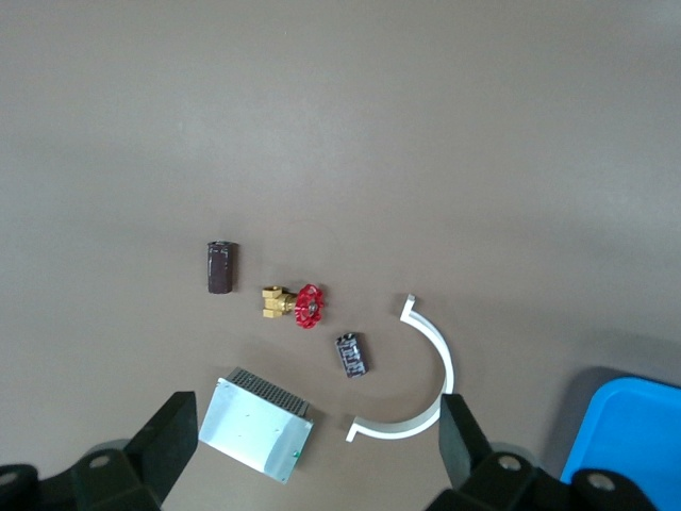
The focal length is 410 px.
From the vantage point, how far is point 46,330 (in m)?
0.59

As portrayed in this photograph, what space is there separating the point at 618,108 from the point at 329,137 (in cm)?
30.0

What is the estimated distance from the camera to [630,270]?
43.8 cm

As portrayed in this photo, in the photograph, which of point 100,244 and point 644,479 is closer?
point 644,479

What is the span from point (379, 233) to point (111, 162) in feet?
1.17

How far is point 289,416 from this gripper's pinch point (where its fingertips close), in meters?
0.37

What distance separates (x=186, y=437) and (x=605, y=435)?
0.51m

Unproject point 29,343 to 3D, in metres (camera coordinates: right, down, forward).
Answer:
(-0.464, 0.123, 0.603)

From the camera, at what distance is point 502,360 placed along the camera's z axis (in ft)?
1.58

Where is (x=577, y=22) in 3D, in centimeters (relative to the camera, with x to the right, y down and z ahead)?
(23.2, -23.5, 40.6)

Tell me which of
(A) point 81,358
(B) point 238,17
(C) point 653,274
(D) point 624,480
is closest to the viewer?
(D) point 624,480

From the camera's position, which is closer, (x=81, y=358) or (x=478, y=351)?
(x=478, y=351)

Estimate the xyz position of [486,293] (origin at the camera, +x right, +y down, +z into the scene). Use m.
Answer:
(0.163, 0.038, 0.470)

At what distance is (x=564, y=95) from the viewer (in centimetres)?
41.9

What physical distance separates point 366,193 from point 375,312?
0.468 feet

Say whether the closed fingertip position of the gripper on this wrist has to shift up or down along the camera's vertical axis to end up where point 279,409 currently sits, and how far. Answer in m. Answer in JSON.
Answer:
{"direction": "down", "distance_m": 0.121}

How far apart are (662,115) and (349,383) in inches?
17.59

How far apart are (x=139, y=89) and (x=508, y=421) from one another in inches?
23.69

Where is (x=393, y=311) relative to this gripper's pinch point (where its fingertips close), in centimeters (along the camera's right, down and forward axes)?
(6.9, -0.1, 33.0)

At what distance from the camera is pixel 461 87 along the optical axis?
0.44 metres

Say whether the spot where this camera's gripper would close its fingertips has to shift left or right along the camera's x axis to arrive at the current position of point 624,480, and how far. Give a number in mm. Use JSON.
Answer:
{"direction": "right", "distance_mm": 76}

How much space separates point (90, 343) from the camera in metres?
0.58

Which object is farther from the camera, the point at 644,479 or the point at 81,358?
the point at 81,358

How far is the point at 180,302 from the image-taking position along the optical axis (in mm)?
546

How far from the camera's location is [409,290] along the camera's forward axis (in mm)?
486

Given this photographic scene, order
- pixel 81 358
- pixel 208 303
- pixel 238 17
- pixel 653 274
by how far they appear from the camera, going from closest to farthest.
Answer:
pixel 653 274 → pixel 238 17 → pixel 208 303 → pixel 81 358

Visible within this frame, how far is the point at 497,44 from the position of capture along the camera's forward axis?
1.385ft
